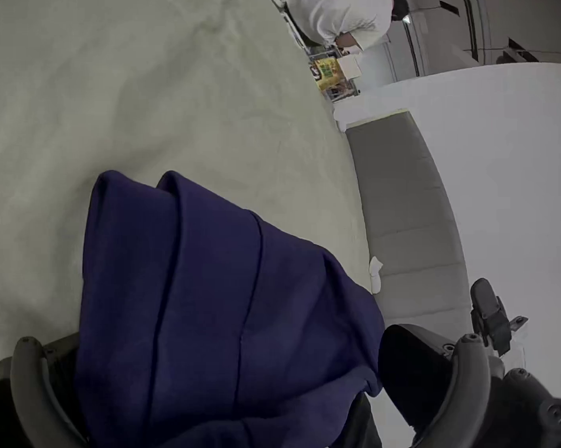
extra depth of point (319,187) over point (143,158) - 27.7 cm
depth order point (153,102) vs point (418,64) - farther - point (418,64)
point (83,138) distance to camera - 6.8 cm
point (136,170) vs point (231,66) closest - point (136,170)
